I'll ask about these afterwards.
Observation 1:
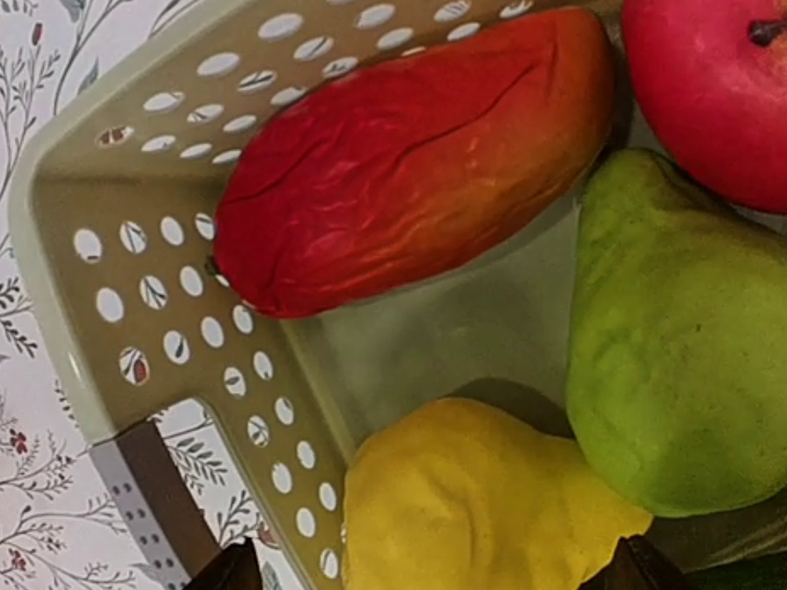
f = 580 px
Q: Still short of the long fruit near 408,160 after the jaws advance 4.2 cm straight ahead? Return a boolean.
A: True
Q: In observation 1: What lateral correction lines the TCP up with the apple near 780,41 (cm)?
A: right by 6.3
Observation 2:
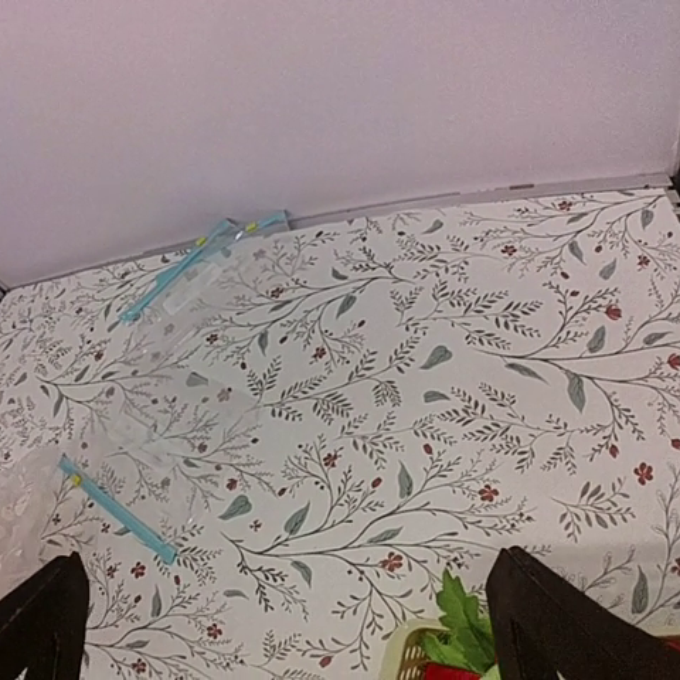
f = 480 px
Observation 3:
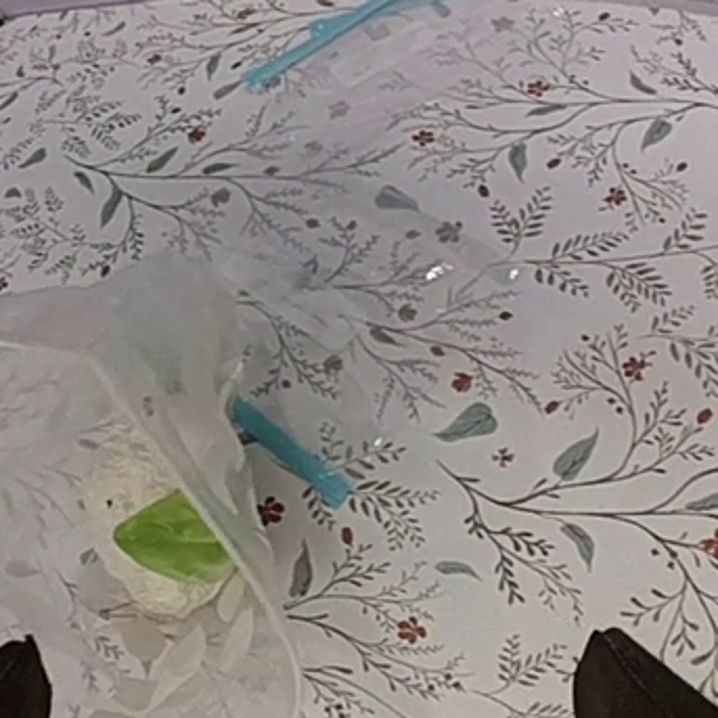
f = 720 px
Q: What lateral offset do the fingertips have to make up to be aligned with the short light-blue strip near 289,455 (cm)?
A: left by 0.7
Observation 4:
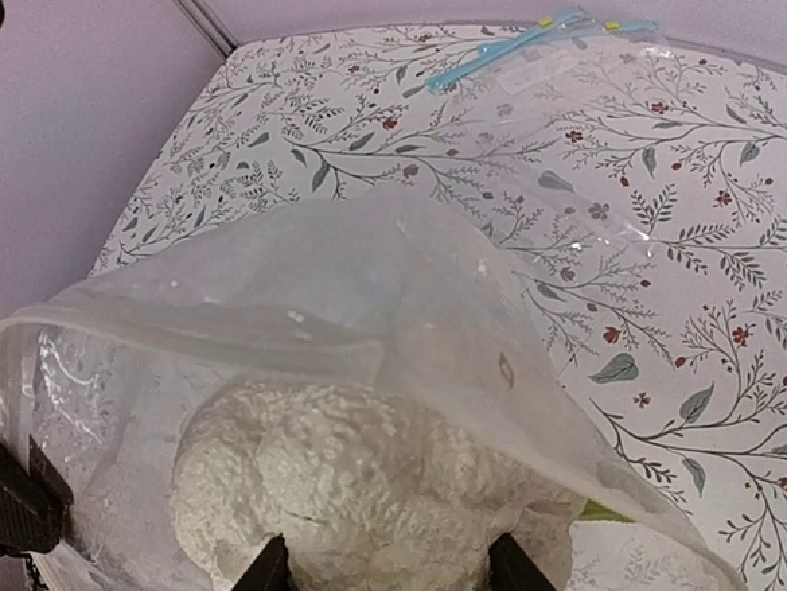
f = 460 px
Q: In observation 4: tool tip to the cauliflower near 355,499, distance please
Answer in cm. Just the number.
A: 2.6
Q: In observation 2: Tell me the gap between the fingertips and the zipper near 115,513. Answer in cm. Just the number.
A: 43.5
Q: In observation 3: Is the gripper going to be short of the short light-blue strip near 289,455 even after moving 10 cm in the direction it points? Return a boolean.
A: True
